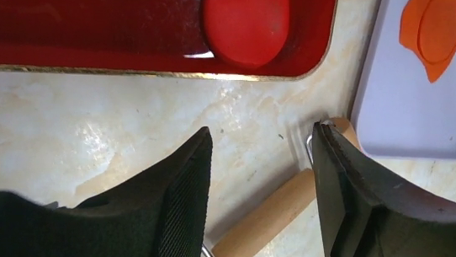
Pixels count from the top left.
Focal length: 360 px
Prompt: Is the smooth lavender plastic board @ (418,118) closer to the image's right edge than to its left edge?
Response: yes

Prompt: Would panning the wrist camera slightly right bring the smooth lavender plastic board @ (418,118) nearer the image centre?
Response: yes

